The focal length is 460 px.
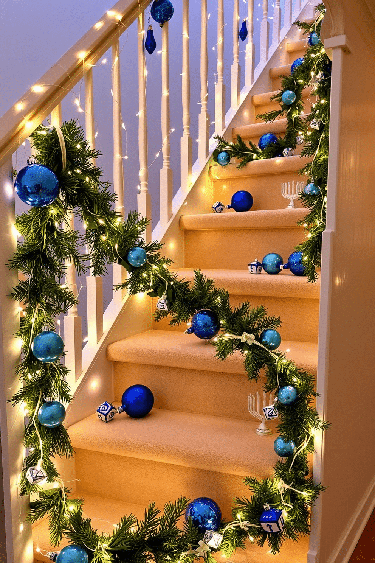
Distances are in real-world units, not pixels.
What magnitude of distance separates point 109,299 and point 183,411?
64.4 inches

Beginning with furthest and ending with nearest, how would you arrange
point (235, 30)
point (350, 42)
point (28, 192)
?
point (235, 30) > point (350, 42) > point (28, 192)

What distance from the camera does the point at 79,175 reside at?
1.16 metres

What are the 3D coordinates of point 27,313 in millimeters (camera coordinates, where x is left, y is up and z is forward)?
(387, -77, 1123)

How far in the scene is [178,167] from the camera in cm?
353

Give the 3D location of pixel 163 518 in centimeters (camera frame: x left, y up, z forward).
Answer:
(6, -56, 111)

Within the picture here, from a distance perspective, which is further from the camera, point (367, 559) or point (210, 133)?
point (210, 133)

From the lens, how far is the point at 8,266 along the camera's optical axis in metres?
1.07

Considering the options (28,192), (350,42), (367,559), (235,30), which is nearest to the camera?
(28,192)

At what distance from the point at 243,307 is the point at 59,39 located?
2.12 metres

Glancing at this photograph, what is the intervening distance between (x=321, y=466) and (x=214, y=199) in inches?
56.3

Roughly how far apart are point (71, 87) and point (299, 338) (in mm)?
1070

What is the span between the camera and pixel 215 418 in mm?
1466

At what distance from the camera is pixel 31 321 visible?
112 centimetres

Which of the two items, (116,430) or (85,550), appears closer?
(85,550)

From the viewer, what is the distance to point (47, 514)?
4.26 feet

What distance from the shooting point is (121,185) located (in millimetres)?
1650

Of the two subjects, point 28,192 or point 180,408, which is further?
point 180,408

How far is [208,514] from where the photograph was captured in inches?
45.1

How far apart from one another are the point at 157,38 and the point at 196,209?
1.77 metres

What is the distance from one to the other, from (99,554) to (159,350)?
62 centimetres

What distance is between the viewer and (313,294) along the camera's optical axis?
1.54 meters

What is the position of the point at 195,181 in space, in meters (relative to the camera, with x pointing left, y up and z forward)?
(-0.04, 0.46, 2.15)
